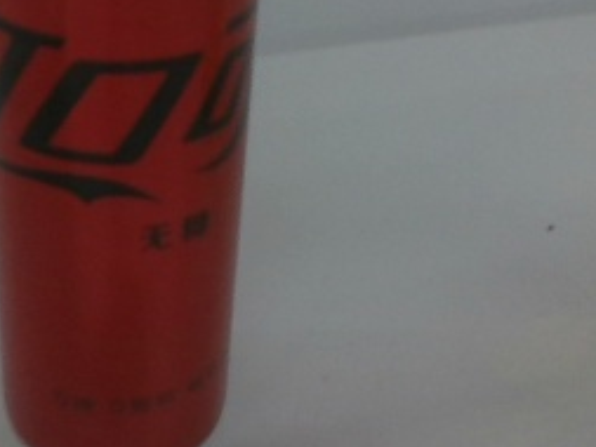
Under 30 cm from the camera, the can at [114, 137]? Yes
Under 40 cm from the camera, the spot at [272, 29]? No
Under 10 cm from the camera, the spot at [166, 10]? No
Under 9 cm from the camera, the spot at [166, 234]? No
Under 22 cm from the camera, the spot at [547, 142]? No
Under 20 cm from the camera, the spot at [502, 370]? No
